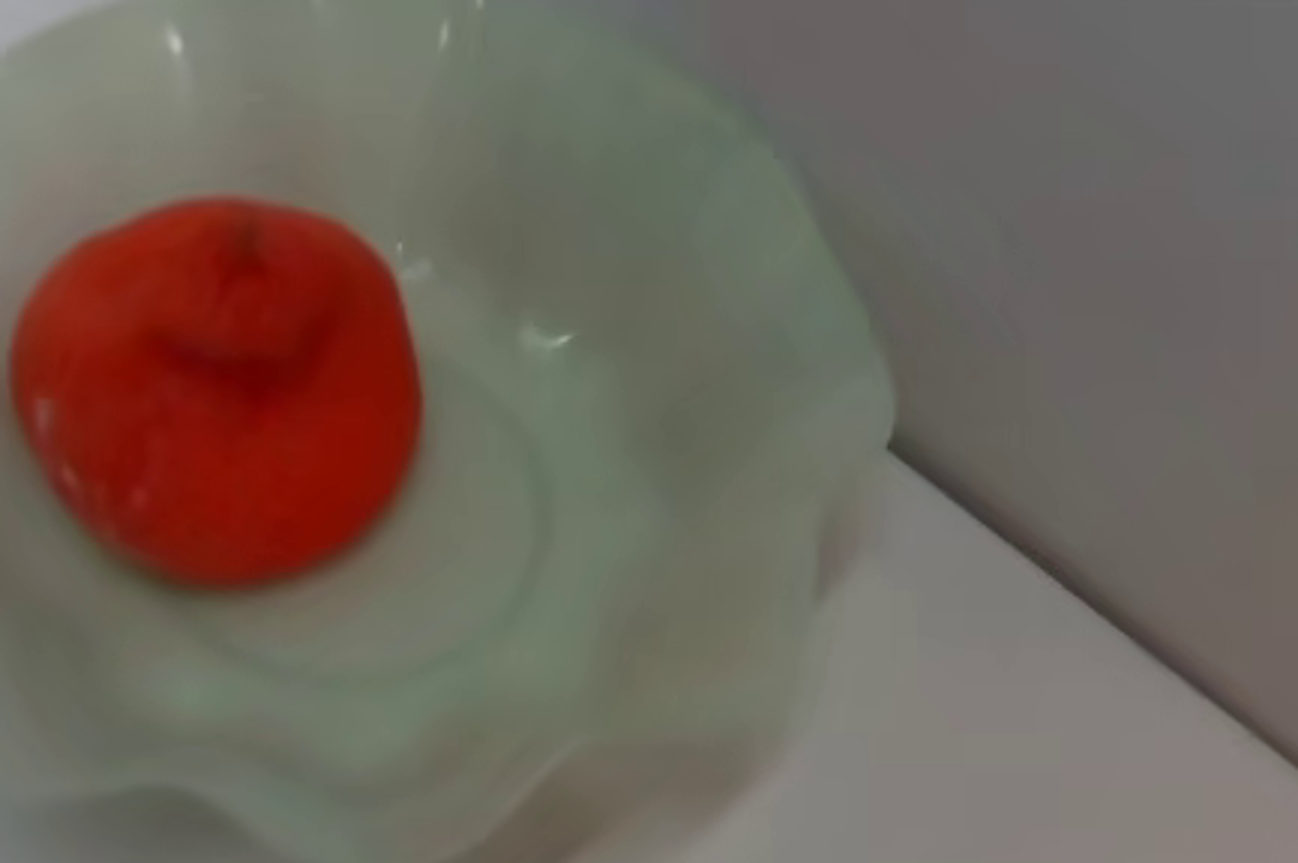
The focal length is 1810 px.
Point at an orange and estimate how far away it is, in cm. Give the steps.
Location: (217, 388)
Edge pixels: (24, 428), (414, 358)
Size in pixels = √((414 − 24)² + (428 − 358)²) = 396 px
Actual size ≈ 8.2 cm
Depth = focal length × actual size ÷ size in pixels = 1810 × 8.2 ÷ 396 = 37.5 cm
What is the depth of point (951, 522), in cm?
41.9
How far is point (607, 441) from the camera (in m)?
0.415
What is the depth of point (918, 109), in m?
0.366
